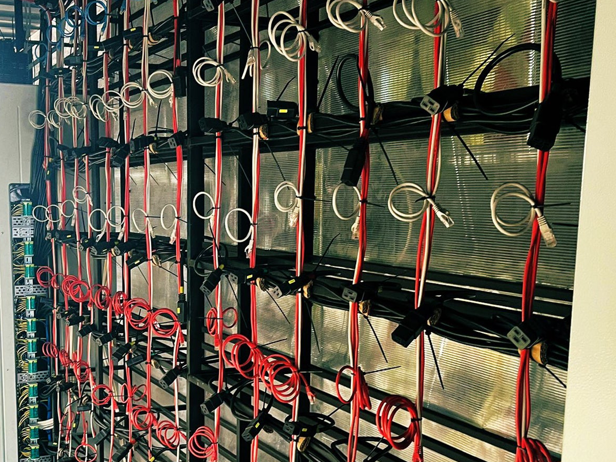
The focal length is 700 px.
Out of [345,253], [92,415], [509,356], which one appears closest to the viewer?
[509,356]

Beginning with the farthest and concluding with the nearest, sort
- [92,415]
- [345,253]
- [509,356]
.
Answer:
1. [92,415]
2. [345,253]
3. [509,356]

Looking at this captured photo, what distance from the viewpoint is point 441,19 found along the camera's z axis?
1371mm

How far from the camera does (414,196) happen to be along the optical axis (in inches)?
67.0

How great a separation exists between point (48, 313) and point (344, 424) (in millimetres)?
2458

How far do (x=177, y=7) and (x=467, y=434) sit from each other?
1649mm

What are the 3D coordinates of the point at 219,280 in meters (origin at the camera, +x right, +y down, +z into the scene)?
(-0.27, 0.15, 2.12)

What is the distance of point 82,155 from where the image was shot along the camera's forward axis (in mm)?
3192

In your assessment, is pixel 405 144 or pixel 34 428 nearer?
pixel 405 144

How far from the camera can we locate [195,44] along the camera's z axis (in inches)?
88.0

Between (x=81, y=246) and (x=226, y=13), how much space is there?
1.53 m

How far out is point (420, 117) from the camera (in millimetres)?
1425

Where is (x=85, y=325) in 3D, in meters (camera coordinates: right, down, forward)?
(-1.07, 0.45, 3.24)

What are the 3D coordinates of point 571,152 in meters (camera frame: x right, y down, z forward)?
(0.48, -0.15, 1.38)

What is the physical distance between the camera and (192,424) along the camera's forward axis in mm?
2336

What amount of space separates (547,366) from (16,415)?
11.3 feet

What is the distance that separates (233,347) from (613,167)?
1509 millimetres

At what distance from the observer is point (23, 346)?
12.6 ft

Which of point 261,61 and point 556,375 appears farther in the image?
point 261,61

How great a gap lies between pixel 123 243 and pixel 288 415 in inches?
46.6

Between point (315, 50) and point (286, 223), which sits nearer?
point (315, 50)

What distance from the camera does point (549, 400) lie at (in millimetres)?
1449

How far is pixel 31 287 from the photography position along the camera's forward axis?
3758 mm
